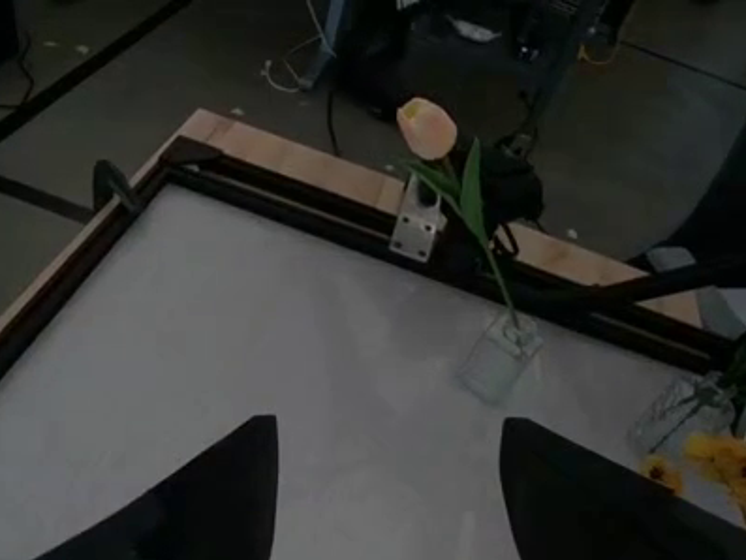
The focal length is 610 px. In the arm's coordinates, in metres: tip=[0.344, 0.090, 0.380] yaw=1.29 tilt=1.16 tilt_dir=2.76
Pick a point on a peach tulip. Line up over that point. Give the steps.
Peach tulip: pixel (425, 123)
Spot straight below the gripper: below the picture
Gap right in the picture ≈ 0.063 m
Gap up in the picture ≈ 0.321 m
Picture right, in the arm's axes = (cos(yaw), sin(yaw)) = (cos(1.29), sin(1.29)) = (0.277, 0.961)
Picture up, in the arm's axes = (-sin(yaw), cos(yaw)) = (-0.961, 0.277)
Move = gap right × picture right + gap up × picture up = 0.063 × (0.277, 0.961) + 0.321 × (-0.961, 0.277) = (-0.291, 0.149) m
Goal = tip + move = (0.344, 0.090) + (-0.291, 0.149) = (0.053, 0.239) m
Length of the move = √((-0.291)² + 0.149²) = 0.327 m
Lined up to begin with (within 0.02 m)? 0.327 ≥ 0.02, so no
